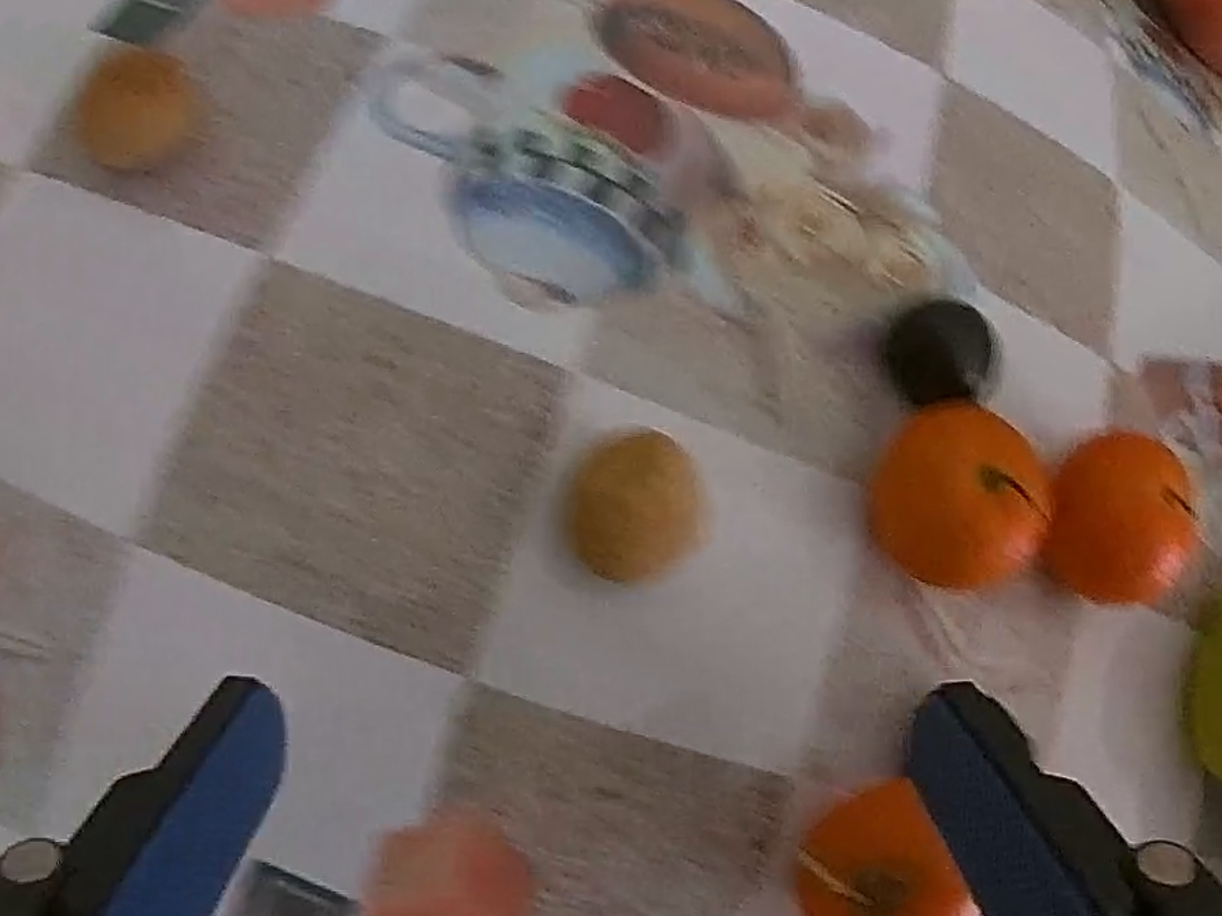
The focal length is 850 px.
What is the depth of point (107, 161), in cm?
14.4
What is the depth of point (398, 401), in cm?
15.6
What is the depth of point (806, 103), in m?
0.194
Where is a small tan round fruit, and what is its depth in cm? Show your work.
Pixel: (635, 512)
Opposite edges: (615, 437), (651, 578)
Apparent size = sqrt((651 - 615)^2 + (578 - 437)^2) = 146 px
Actual size: about 2.5 cm
Depth = focal length * actual size / apparent size = 850 * 2.5 / 146 = 14.6 cm
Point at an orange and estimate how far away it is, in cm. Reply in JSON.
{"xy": [956, 488], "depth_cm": 14.7}
